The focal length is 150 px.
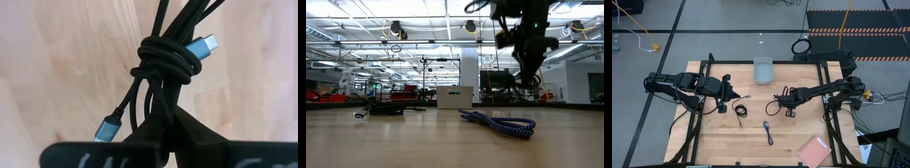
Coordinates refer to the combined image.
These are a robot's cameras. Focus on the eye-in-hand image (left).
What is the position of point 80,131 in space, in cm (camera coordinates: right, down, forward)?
(-7.6, 5.1, 16.5)

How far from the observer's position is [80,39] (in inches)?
5.69

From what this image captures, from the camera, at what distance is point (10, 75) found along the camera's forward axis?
0.465ft

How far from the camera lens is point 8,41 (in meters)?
0.135

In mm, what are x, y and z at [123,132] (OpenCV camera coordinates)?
(-30, 55, 173)

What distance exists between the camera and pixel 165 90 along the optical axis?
8.7 centimetres

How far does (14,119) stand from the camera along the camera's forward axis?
0.152 meters

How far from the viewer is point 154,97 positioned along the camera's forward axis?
0.089 meters

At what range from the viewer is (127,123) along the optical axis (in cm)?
17.1

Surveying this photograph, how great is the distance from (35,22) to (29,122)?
100 millimetres

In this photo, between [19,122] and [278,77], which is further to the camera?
[278,77]

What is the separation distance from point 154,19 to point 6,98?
0.165m

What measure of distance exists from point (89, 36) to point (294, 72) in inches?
9.92

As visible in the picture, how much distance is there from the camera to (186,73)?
0.083 metres

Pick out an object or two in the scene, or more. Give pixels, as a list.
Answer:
- black coiled USB-C cable (166,60)

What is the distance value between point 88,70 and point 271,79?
0.221 metres

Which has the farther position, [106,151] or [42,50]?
[42,50]
